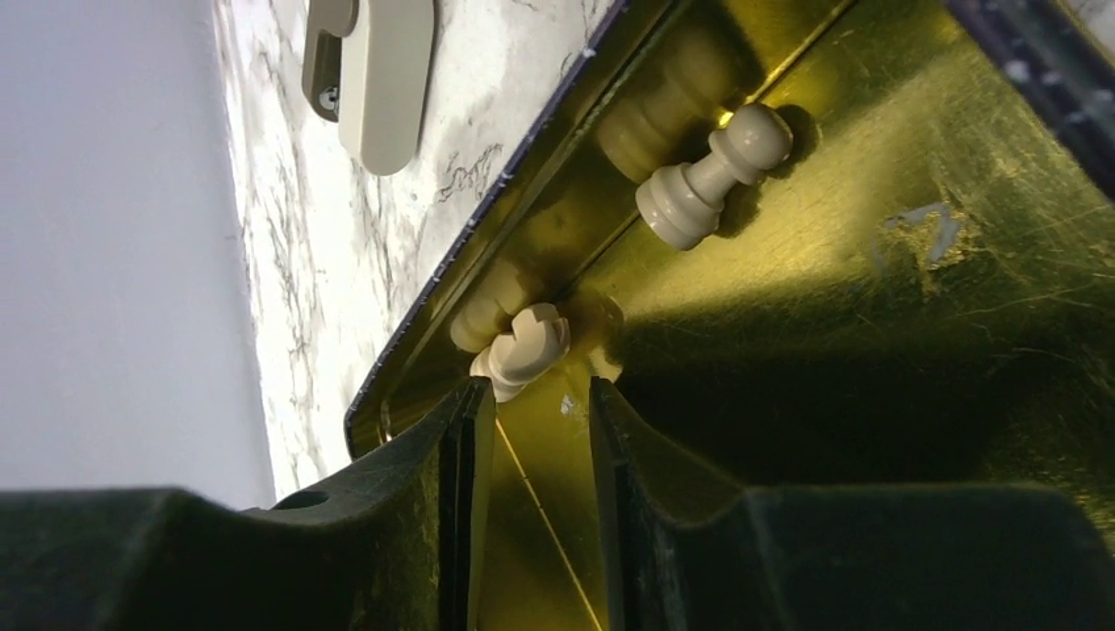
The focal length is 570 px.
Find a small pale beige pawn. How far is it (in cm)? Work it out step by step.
Pixel: (679, 197)
Edges: (654, 231), (773, 112)
Apparent size = √((773 - 654)² + (231 - 112)²) = 168 px
Physical size ≈ 2.8 cm
Depth = focal length · physical size / apparent size = 570 · 2.8 / 168 = 9.5 cm
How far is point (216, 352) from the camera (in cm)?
47.8
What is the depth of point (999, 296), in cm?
8.3
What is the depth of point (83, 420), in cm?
43.6
